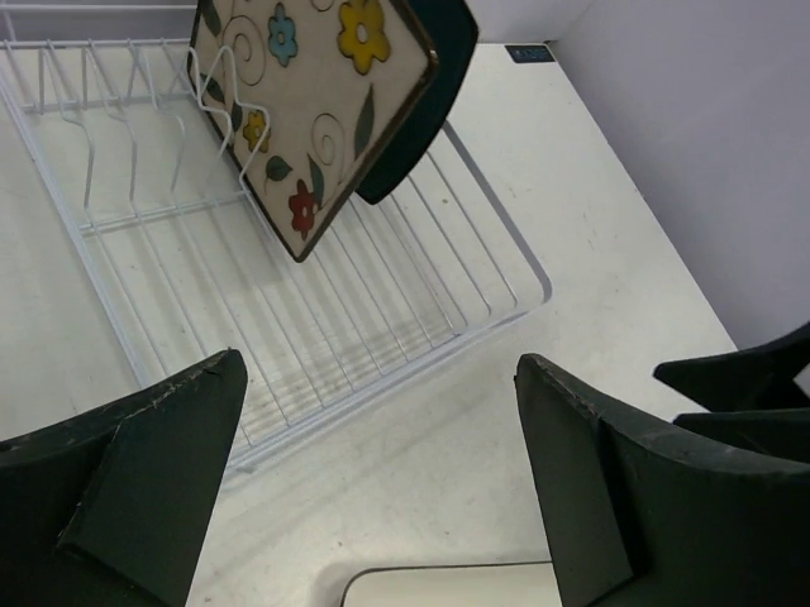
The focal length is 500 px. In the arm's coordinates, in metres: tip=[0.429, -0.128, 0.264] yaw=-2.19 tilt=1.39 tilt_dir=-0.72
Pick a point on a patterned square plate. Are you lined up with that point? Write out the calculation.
Patterned square plate: pixel (333, 72)
Going straight down, the gripper lands at: (220, 475)
Gap right in the picture ≈ 0.001 m
Gap up in the picture ≈ 0.226 m
Picture right, in the arm's axes = (cos(yaw), sin(yaw)) = (cos(-2.19), sin(-2.19)) = (-0.580, -0.814)
Picture up, in the arm's axes = (-sin(yaw), cos(yaw)) = (0.814, -0.580)
Move = gap right × picture right + gap up × picture up = 0.001 × (-0.580, -0.814) + 0.226 × (0.814, -0.580) = (0.183, -0.132) m
Goal = tip + move = (0.429, -0.128) + (0.183, -0.132) = (0.612, -0.260) m
Length of the move = √(0.183² + (-0.132)²) = 0.226 m
Lined up (within 0.02 m)? 0.226 ≥ 0.02, so no
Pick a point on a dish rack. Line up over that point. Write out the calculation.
Dish rack: pixel (411, 277)
Going straight down, the gripper lands at: (220, 475)
Gap right in the picture ≈ 0.150 m
Gap up in the picture ≈ 0.200 m
Picture right, in the arm's axes = (cos(yaw), sin(yaw)) = (cos(-2.19), sin(-2.19)) = (-0.580, -0.814)
Picture up, in the arm's axes = (-sin(yaw), cos(yaw)) = (0.814, -0.580)
Move = gap right × picture right + gap up × picture up = 0.150 × (-0.580, -0.814) + 0.200 × (0.814, -0.580) = (0.076, -0.238) m
Goal = tip + move = (0.429, -0.128) + (0.076, -0.238) = (0.505, -0.366) m
Length of the move = √(0.076² + (-0.238)²) = 0.250 m
Lined up to begin with (within 0.02 m)? 0.250 ≥ 0.02, so no
